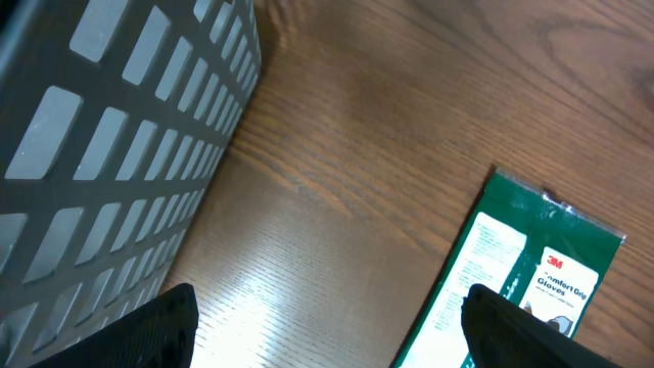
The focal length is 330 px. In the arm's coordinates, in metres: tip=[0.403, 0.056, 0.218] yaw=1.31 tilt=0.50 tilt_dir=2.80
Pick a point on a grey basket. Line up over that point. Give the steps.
Grey basket: at (130, 72)
Where the gripper would land: (318, 229)
Offset right in the picture ≈ -0.065 m
Offset up in the picture ≈ 0.071 m
Picture right, in the arm's axes = (cos(yaw), sin(yaw)) = (cos(1.31), sin(1.31)) = (0.258, 0.966)
Picture up, in the arm's axes = (-sin(yaw), cos(yaw)) = (-0.966, 0.258)
Move = offset right × picture right + offset up × picture up = -0.065 × (0.258, 0.966) + 0.071 × (-0.966, 0.258) = (-0.085, -0.044) m
Target = tip + move = (0.403, 0.056) + (-0.085, -0.044) = (0.318, 0.012) m
Distance to move = √((-0.085)² + (-0.044)²) = 0.096 m
Lined up before moving (within 0.02 m)? 0.096 ≥ 0.02, so no
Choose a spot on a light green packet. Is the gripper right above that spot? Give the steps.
Light green packet: at (534, 250)
Where the gripper would land: (318, 229)
Offset right in the picture ≈ 0.206 m
Offset up in the picture ≈ -0.019 m
Picture right, in the arm's axes = (cos(yaw), sin(yaw)) = (cos(1.31), sin(1.31)) = (0.258, 0.966)
Picture up, in the arm's axes = (-sin(yaw), cos(yaw)) = (-0.966, 0.258)
Move = offset right × picture right + offset up × picture up = 0.206 × (0.258, 0.966) + (-0.019) × (-0.966, 0.258) = (0.072, 0.194) m
Target = tip + move = (0.403, 0.056) + (0.072, 0.194) = (0.475, 0.250) m
Distance to move = √(0.072² + 0.194²) = 0.207 m
Lined up (within 0.02 m)? 0.207 ≥ 0.02, so no
